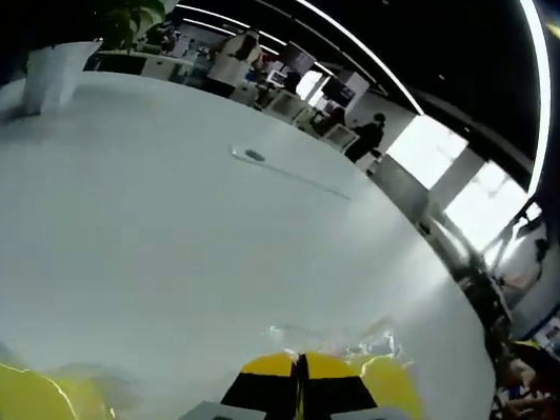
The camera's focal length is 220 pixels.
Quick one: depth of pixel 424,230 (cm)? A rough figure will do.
I'd estimate 190 cm.
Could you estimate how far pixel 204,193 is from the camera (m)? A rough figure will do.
Approximately 0.23 m.
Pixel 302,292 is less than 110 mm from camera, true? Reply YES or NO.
NO
